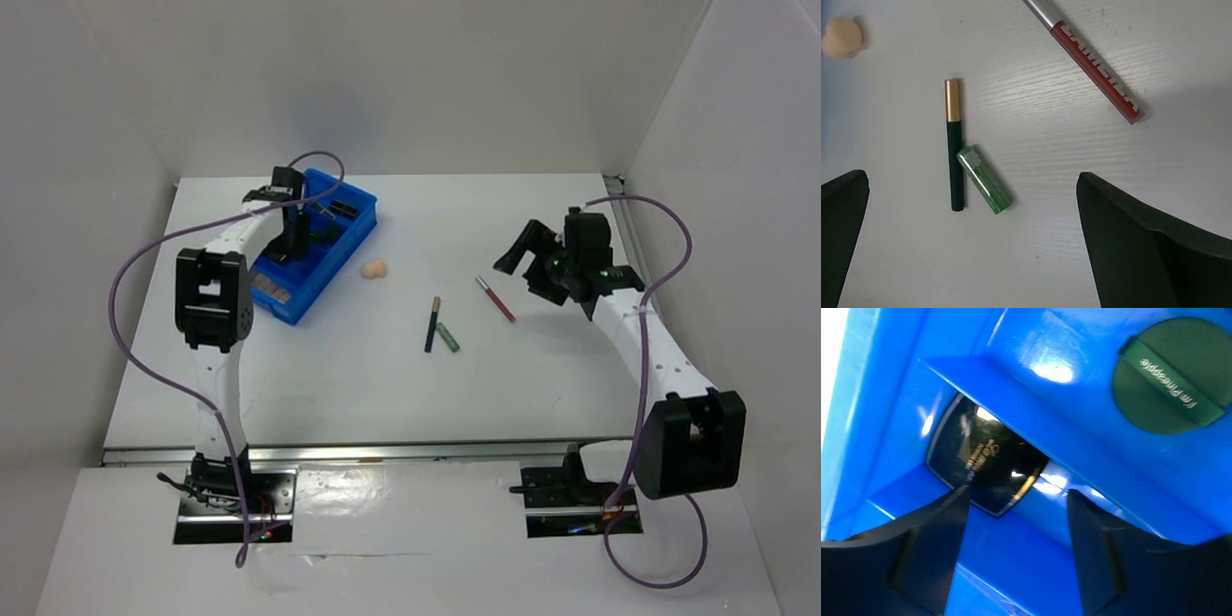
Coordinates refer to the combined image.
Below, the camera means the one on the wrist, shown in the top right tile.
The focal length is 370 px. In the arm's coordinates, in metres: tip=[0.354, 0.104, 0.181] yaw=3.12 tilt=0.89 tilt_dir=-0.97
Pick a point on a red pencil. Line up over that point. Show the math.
Red pencil: at (1085, 58)
Going straight down, the gripper lands at: (1104, 124)
Gap right in the picture ~ -0.012 m
Gap up in the picture ~ 0.050 m
Picture right, in the arm's axes = (cos(yaw), sin(yaw)) = (cos(3.12), sin(3.12)) = (-1.000, 0.022)
Picture up, in the arm's axes = (-sin(yaw), cos(yaw)) = (-0.022, -1.000)
Move = gap right * picture right + gap up * picture up = -0.012 * (-1.000, 0.022) + 0.050 * (-0.022, -1.000) = (0.011, -0.050) m
New position = tip + move = (0.354, 0.104) + (0.011, -0.050) = (0.365, 0.054) m
Length of the move = sqrt(0.011**2 + (-0.050)**2) = 0.051 m
Lined up before the move (within 0.02 m)? 0.051 >= 0.02, so no
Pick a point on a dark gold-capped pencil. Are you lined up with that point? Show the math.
Dark gold-capped pencil: at (955, 153)
Going straight down, the gripper lands at: (1104, 124)
Gap right in the picture ~ -0.137 m
Gap up in the picture ~ -0.040 m
Picture right, in the arm's axes = (cos(yaw), sin(yaw)) = (cos(3.12), sin(3.12)) = (-1.000, 0.022)
Picture up, in the arm's axes = (-sin(yaw), cos(yaw)) = (-0.022, -1.000)
Move = gap right * picture right + gap up * picture up = -0.137 * (-1.000, 0.022) + (-0.040) * (-0.022, -1.000) = (0.138, 0.037) m
New position = tip + move = (0.354, 0.104) + (0.138, 0.037) = (0.492, 0.141) m
Length of the move = sqrt(0.138**2 + 0.037**2) = 0.143 m
Lined up (within 0.02 m)? 0.143 >= 0.02, so no
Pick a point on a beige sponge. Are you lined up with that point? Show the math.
Beige sponge: at (842, 36)
Going straight down, the gripper lands at: (1104, 124)
Gap right in the picture ~ -0.278 m
Gap up in the picture ~ 0.075 m
Picture right, in the arm's axes = (cos(yaw), sin(yaw)) = (cos(3.12), sin(3.12)) = (-1.000, 0.022)
Picture up, in the arm's axes = (-sin(yaw), cos(yaw)) = (-0.022, -1.000)
Move = gap right * picture right + gap up * picture up = -0.278 * (-1.000, 0.022) + 0.075 * (-0.022, -1.000) = (0.276, -0.081) m
New position = tip + move = (0.354, 0.104) + (0.276, -0.081) = (0.630, 0.023) m
Length of the move = sqrt(0.276**2 + (-0.081)**2) = 0.288 m
Lined up (within 0.02 m)? 0.288 >= 0.02, so no
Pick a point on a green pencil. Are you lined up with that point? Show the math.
Green pencil: at (984, 179)
Going straight down, the gripper lands at: (1104, 124)
Gap right in the picture ~ -0.101 m
Gap up in the picture ~ -0.058 m
Picture right, in the arm's axes = (cos(yaw), sin(yaw)) = (cos(3.12), sin(3.12)) = (-1.000, 0.022)
Picture up, in the arm's axes = (-sin(yaw), cos(yaw)) = (-0.022, -1.000)
Move = gap right * picture right + gap up * picture up = -0.101 * (-1.000, 0.022) + (-0.058) * (-0.022, -1.000) = (0.102, 0.056) m
New position = tip + move = (0.354, 0.104) + (0.102, 0.056) = (0.456, 0.160) m
Length of the move = sqrt(0.102**2 + 0.056**2) = 0.116 m
Lined up (within 0.02 m)? 0.116 >= 0.02, so no
